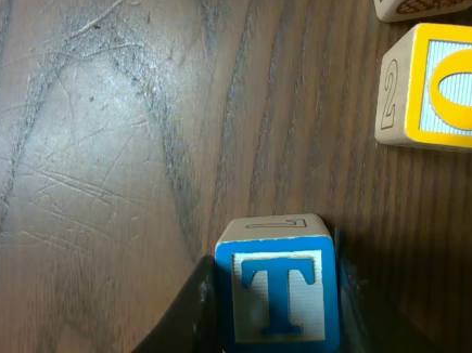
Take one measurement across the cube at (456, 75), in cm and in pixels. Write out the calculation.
True size ≈ 3.0 cm
Endpoints: (450, 147), (461, 26)
Apparent size = √((461 − 450)² + (147 − 26)²) = 121 px
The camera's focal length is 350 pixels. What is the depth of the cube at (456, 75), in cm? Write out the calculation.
Distance from the camera = focal length × true size ÷ apparent size = 350 × 3.0 ÷ 121 = 8.7 cm
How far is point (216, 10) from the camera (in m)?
0.119
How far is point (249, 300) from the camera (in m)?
0.085
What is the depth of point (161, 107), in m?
0.120
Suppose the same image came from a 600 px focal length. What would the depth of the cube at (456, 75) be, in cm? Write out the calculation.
Distance from the camera = focal length × true size ÷ apparent size = 600 × 3.0 ÷ 121 = 14.9 cm
